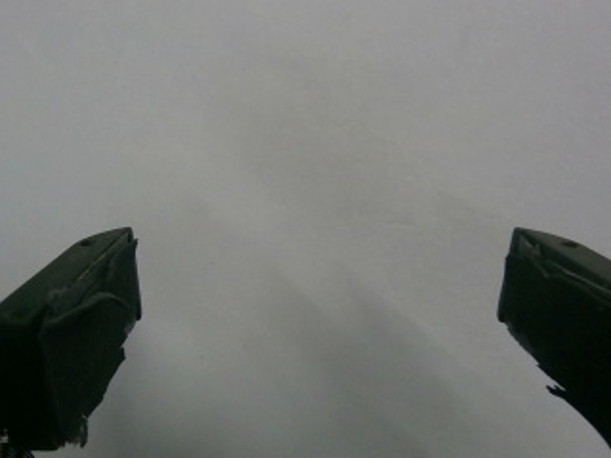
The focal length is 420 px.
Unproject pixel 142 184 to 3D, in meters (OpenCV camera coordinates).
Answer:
(-0.060, -0.017, 0.149)

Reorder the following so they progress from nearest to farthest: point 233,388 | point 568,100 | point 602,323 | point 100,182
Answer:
point 602,323
point 233,388
point 100,182
point 568,100

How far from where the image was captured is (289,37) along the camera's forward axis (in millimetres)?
179

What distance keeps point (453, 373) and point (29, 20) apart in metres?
0.221

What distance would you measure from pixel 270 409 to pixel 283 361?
0.57 inches

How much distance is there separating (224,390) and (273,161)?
82 millimetres

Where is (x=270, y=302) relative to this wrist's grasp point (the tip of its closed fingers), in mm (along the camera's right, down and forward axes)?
(-14, 16, 24)

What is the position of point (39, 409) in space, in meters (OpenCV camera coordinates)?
(-0.041, 0.028, 0.060)

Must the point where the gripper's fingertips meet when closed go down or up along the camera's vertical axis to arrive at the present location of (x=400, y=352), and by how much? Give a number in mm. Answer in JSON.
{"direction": "down", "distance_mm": 31}

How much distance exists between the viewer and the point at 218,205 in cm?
14.8

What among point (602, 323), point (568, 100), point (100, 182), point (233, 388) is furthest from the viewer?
point (568, 100)

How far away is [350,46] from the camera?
0.179 meters

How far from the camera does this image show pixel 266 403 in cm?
12.6

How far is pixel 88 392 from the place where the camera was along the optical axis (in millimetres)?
70

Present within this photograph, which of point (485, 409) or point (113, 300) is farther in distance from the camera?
point (485, 409)

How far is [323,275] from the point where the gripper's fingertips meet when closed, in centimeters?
3.0

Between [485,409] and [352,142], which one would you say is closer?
[485,409]

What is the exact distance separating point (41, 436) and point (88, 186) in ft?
0.345

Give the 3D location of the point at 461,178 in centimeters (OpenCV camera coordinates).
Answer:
(5.8, -1.9, 15.9)

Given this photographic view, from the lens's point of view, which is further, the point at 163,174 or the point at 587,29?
the point at 587,29

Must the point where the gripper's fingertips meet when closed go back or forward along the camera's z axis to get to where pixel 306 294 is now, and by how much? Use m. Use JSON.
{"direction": "forward", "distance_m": 0.026}

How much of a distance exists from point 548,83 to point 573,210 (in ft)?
0.191

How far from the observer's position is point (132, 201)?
5.75 inches

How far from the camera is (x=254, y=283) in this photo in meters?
0.139

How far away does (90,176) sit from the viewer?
0.148 meters

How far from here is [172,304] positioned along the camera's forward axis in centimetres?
13.4

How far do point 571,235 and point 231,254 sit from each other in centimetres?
12.1
